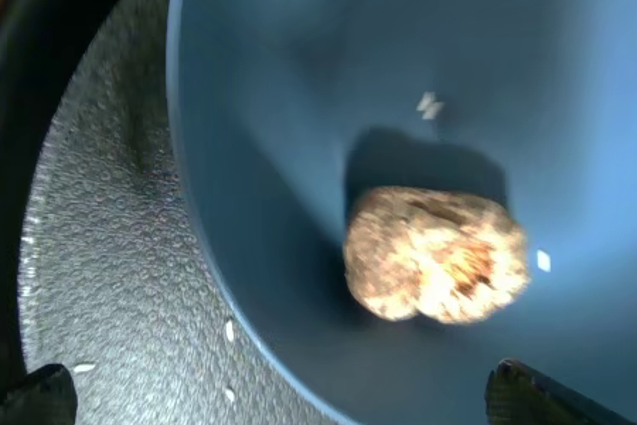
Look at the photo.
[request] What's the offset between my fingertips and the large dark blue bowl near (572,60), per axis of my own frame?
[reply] Right by 92 mm, up by 55 mm and forward by 82 mm
